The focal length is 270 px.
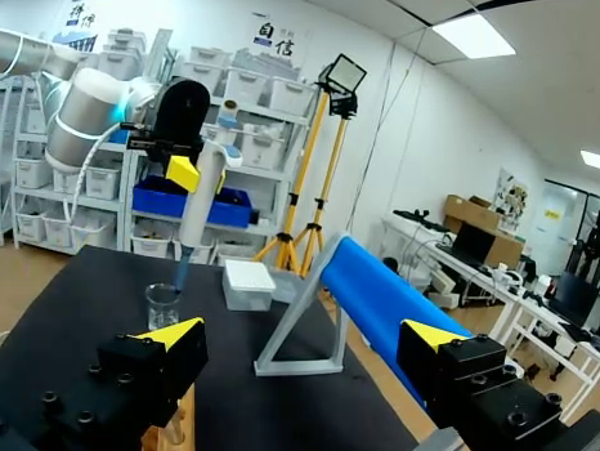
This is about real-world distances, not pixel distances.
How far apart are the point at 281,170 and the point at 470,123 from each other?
102.43 inches

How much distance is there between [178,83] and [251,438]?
0.467 metres

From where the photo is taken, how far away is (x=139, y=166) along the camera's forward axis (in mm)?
1700

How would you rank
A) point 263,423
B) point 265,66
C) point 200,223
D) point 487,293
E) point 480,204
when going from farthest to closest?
point 480,204 → point 487,293 → point 265,66 → point 263,423 → point 200,223

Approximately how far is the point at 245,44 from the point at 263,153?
112.0 cm

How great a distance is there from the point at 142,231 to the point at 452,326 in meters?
2.211

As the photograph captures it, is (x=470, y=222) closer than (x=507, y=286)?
No

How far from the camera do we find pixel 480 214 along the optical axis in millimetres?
2930

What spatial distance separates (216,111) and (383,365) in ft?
7.325

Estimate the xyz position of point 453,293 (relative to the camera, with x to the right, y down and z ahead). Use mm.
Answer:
(1763, 773, 2694)

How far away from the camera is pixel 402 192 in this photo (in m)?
2.863

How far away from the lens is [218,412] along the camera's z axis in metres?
0.310

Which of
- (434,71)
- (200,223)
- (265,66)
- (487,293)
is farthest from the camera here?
(487,293)

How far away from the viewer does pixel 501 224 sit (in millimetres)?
3591

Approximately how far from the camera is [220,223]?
1.800 meters

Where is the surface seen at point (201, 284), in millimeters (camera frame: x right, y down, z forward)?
(-249, 147, 644)

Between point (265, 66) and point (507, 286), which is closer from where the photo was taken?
point (507, 286)

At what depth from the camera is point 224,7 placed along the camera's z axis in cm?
176.6

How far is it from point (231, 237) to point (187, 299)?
1.773 metres

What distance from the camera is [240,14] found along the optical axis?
1.835m

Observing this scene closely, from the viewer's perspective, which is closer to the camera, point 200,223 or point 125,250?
point 200,223

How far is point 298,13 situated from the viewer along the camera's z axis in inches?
77.11

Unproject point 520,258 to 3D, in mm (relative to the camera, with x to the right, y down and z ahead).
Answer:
(3440, 503, 3185)
